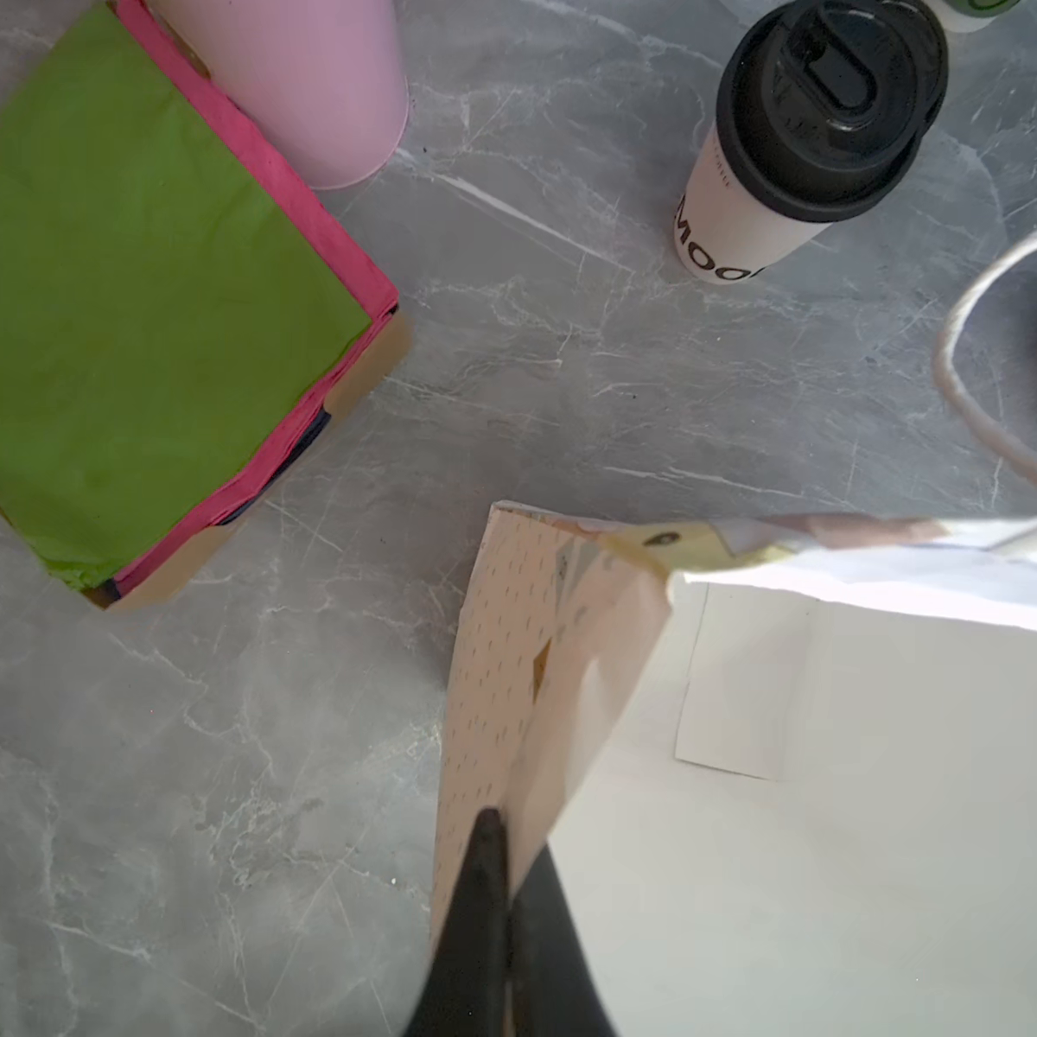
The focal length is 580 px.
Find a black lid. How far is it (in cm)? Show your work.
Pixel: (831, 88)
Edges: (717, 111), (937, 111)
Apparent span = 937 - 717 = 220 px
Physical span ≈ 9.0 cm
Distance = focal length * physical span / apparent span = 580 * 9.0 / 220 = 23.7 cm
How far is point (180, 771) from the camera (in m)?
0.34
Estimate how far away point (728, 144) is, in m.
0.25
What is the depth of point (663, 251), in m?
0.36
